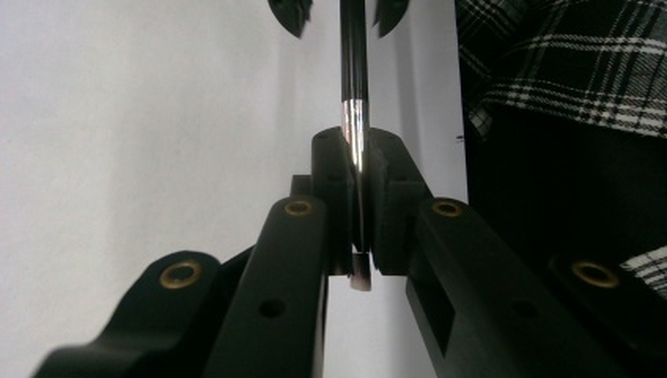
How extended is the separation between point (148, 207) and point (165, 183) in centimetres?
1.5

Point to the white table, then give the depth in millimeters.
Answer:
[159, 118], 181 millimeters

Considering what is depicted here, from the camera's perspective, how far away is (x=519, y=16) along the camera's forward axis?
0.214 meters

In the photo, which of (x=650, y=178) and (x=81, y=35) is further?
(x=81, y=35)

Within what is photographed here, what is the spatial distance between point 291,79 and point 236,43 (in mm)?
38

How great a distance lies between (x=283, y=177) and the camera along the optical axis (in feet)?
0.548

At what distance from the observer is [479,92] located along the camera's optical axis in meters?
0.198

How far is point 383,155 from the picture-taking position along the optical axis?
9.0 centimetres

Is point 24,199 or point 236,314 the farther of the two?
point 24,199

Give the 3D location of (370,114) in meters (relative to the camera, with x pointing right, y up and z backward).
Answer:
(0.019, 0.036, -0.164)

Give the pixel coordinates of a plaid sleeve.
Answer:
[568,65]

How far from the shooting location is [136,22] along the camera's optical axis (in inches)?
7.50

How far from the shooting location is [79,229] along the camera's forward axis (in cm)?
18.1

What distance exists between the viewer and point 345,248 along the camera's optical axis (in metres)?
0.087

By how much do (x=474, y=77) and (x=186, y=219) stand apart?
19.0 cm

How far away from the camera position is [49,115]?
19.2 cm

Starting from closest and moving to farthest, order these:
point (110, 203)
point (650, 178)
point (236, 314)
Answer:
point (236, 314) < point (650, 178) < point (110, 203)

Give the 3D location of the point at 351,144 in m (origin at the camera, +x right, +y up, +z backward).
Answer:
(0.006, 0.013, -0.100)

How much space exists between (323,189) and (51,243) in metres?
0.182

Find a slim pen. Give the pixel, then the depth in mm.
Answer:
[354,87], 99 mm
